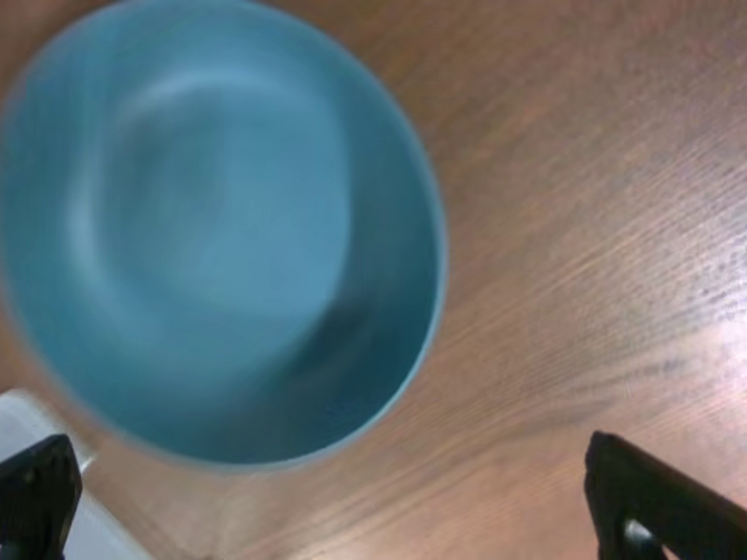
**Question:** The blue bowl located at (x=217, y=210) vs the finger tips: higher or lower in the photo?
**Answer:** Higher

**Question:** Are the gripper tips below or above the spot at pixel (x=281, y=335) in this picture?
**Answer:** Below

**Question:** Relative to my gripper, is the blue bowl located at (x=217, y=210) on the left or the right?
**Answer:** Left

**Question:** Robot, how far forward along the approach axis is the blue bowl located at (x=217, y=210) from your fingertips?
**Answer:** 168 mm

